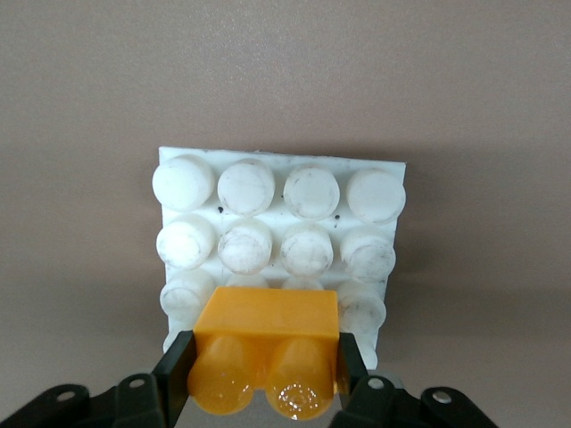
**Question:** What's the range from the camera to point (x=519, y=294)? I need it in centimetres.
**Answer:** About 20.2 cm

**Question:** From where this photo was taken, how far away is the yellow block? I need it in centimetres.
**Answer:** About 14.2 cm

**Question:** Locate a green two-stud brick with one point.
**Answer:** I can't spot any green two-stud brick.

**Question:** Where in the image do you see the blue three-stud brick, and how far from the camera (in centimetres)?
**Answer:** This image doesn't seem to have a blue three-stud brick in it.

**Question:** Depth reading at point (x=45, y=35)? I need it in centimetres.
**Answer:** About 16.7 cm

